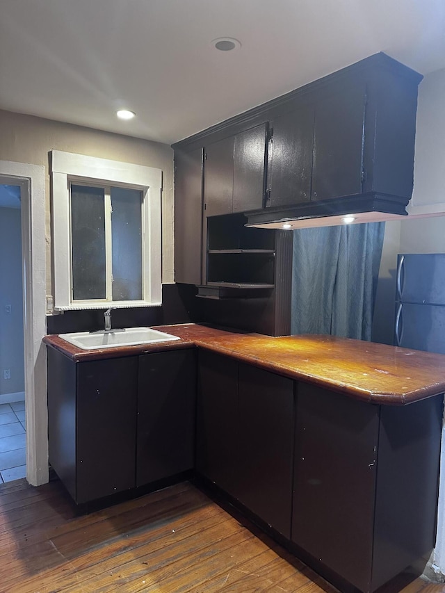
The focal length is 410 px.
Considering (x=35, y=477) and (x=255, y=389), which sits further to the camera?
(x=35, y=477)

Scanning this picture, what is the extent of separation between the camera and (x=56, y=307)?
104 inches

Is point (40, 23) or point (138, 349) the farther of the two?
point (138, 349)

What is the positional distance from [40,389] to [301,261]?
2121mm

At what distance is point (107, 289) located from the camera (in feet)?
9.63

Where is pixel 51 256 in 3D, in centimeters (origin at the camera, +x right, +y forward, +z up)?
(-110, 264, 26)

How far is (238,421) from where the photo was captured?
2.23 m

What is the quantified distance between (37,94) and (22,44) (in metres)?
0.54

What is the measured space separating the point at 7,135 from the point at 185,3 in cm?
155

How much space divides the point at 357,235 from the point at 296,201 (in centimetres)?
163

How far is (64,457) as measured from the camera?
2365 mm

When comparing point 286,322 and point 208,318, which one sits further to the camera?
point 208,318

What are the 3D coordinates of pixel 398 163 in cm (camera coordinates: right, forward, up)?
(81, 189, 62)

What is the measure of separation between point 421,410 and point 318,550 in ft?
2.48

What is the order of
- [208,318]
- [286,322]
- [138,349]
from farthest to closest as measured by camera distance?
[208,318]
[286,322]
[138,349]

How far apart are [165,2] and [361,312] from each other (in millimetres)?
2911

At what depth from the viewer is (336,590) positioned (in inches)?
69.1

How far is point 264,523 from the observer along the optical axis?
2135 millimetres

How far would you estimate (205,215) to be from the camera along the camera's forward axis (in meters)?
2.88

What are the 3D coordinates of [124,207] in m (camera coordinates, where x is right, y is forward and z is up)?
(-0.71, 2.98, 0.65)

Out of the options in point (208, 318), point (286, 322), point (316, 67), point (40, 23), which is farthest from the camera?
point (208, 318)

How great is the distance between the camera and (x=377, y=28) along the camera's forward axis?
5.14 feet

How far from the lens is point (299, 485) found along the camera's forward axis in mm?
1858
